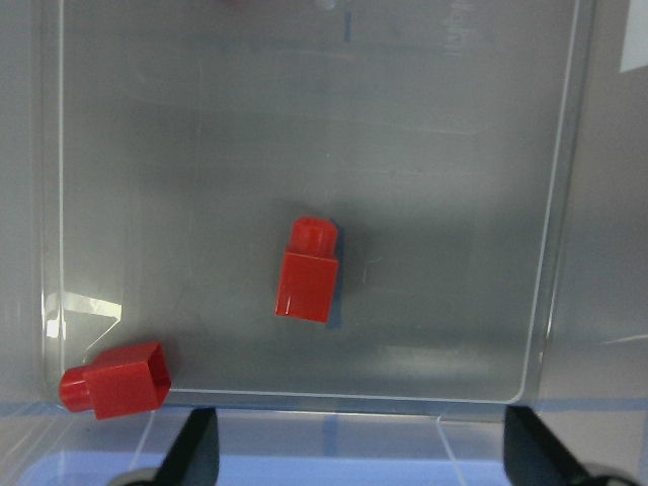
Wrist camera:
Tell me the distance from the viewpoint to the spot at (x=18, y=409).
About 30.1cm
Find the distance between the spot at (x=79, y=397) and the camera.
About 27.4cm
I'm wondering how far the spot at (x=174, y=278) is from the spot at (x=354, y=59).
About 17.7cm
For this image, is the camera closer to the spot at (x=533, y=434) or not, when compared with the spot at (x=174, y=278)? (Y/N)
Y
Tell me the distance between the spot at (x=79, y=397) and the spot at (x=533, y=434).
About 25.2cm
